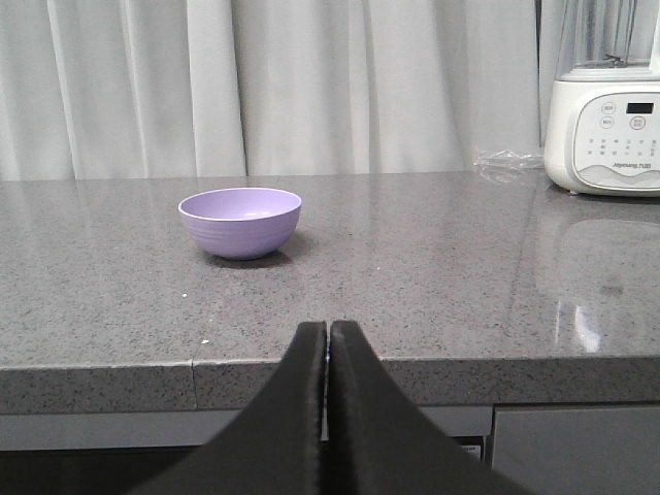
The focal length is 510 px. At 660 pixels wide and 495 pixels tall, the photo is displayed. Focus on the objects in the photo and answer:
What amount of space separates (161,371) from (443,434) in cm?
33.4

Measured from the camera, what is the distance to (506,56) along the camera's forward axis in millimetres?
925

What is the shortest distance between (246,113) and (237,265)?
493 mm

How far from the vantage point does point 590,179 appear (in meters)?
0.728

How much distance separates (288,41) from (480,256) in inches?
22.58

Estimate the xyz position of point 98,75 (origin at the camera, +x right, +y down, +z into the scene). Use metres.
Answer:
(-0.415, -0.287, 0.931)

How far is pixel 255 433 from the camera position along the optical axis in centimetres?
7.3

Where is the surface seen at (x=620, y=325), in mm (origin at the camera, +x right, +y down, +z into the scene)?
(229, 72, 406)

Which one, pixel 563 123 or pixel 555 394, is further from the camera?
pixel 563 123

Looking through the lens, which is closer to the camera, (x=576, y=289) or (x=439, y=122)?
(x=576, y=289)

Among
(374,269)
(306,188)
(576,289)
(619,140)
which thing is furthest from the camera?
(306,188)

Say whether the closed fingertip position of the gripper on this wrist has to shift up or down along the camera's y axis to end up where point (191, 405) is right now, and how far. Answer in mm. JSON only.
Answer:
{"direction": "down", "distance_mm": 97}

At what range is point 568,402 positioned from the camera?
0.400 m

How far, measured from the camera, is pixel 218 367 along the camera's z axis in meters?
0.371

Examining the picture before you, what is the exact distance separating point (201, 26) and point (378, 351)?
73.2 cm

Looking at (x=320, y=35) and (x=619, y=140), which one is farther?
(x=320, y=35)

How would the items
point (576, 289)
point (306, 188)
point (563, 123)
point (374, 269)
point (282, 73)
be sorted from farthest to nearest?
point (282, 73)
point (306, 188)
point (563, 123)
point (374, 269)
point (576, 289)

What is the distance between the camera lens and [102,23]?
0.905 m

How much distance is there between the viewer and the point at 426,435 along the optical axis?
7.3 centimetres

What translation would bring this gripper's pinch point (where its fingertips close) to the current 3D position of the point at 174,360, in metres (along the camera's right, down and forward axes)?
(-0.111, 0.061, 0.253)

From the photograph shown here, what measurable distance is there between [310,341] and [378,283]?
39.3 centimetres

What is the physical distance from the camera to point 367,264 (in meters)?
0.539

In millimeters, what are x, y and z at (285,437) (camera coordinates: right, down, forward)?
(-6, 28, 71)

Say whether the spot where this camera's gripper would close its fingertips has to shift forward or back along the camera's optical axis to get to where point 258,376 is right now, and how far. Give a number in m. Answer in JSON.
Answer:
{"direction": "forward", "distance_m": 0.253}

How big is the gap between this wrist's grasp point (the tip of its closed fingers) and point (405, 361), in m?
0.262

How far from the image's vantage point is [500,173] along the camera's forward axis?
93.5 cm

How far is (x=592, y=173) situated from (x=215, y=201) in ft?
1.706
